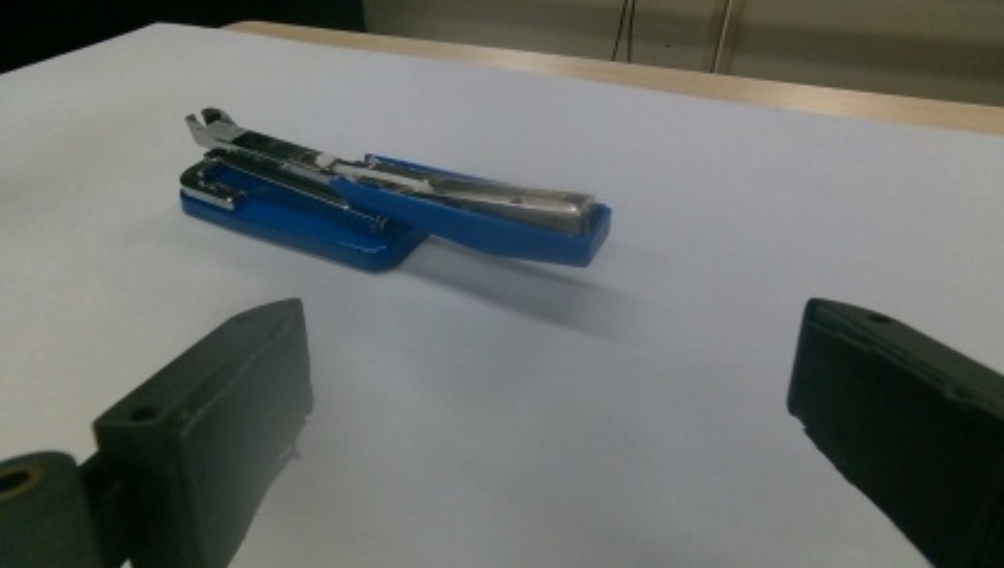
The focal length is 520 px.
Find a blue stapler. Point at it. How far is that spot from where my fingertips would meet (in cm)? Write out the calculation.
Where the fingertips would meet: pixel (541, 313), depth ≈ 11.2 cm
Blue stapler: pixel (354, 211), depth ≈ 21.8 cm
Ahead = object depth − fingertip depth = 21.8 − 11.2 = 10.6 cm
Right of the fingertips ≈ -7.1 cm
Down from the fingertips ≈ -3.7 cm
Distance = √(ahead² + right² + down²) = √(10.6² + (-7.1)² + (-3.7)²) = 13.3 cm
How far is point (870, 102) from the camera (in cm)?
36.1
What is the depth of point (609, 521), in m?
0.137
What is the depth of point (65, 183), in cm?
28.8
